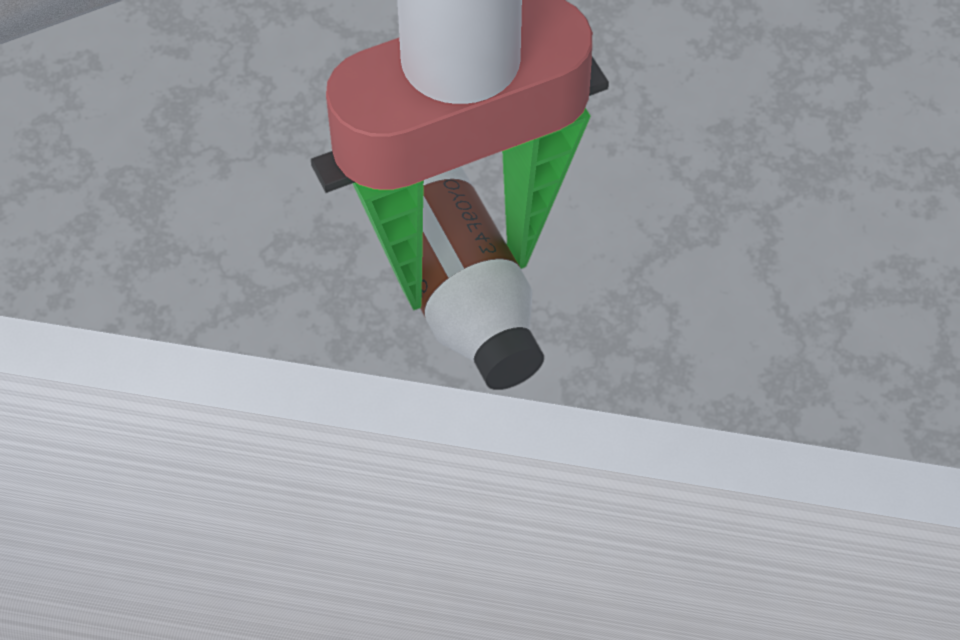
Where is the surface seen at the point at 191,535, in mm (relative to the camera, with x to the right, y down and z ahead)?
(-102, 76, 674)

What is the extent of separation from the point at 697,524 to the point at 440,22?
0.227 metres

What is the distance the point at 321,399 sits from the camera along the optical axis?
1.940ft

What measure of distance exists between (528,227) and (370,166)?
12.4cm

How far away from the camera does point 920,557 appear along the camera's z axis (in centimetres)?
58.7

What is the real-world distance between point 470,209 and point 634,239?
105.5 cm

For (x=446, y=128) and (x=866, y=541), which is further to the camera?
(x=446, y=128)

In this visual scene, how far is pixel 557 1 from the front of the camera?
2.577 ft

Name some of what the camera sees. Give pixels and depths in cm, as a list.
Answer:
- bottle (475, 284): 86.8 cm

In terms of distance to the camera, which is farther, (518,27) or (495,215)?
(495,215)

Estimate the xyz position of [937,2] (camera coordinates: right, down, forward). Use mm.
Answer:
(506, -351, 2109)

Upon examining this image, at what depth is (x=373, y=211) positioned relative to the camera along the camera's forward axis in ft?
2.607

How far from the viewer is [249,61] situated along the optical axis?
6.775 ft

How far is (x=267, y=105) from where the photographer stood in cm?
203.2

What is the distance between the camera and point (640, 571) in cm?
63.2

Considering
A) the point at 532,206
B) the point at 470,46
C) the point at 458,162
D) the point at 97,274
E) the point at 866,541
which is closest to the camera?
the point at 866,541

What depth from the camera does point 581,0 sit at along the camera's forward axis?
2.111 meters

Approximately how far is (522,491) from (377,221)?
0.232m
